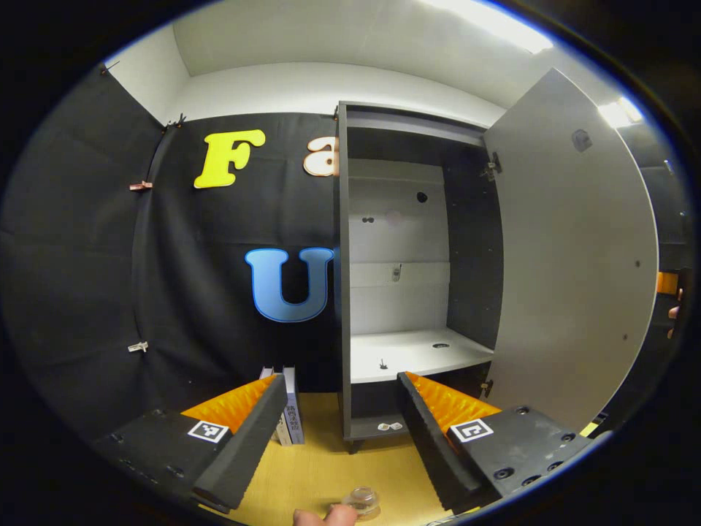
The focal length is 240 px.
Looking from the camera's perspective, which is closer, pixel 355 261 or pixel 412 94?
pixel 355 261

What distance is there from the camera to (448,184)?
2.191 ft

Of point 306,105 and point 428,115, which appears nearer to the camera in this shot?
point 428,115

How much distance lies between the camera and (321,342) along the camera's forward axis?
82.5cm

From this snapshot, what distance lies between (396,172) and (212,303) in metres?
0.83

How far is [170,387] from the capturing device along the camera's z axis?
0.64 m

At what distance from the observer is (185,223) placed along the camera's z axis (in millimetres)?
727

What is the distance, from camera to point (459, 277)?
63.6 cm

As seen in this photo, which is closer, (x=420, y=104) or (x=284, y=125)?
(x=284, y=125)

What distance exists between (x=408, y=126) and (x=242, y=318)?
0.86 meters

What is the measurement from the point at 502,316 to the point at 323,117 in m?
1.11

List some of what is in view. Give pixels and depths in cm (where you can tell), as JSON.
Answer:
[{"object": "tall dark grey cabinet", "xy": [342, 291], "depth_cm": 38.4}, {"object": "small clear glass bottle", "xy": [362, 501]}, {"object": "light wooden tabletop", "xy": [327, 467]}]

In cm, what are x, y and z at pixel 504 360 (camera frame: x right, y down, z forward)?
(34.0, 23.8, 38.5)

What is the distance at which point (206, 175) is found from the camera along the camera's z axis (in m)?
0.74

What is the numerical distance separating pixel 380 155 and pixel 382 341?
0.60m

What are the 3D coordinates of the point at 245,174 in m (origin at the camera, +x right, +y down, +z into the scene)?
(-0.405, -0.393, 0.787)

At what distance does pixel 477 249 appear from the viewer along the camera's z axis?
54.4 cm

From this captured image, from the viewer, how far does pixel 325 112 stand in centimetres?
89.5
